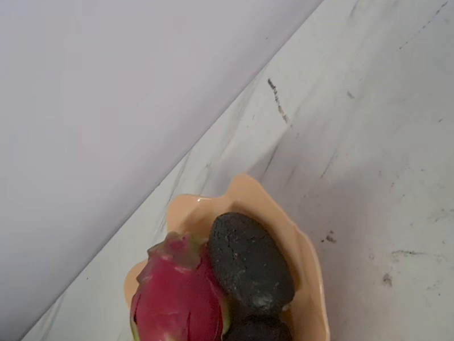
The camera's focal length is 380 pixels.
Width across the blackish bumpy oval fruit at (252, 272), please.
5.3 cm
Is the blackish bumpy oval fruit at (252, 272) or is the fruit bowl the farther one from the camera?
the fruit bowl
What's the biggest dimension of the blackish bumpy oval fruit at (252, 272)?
8.5 cm
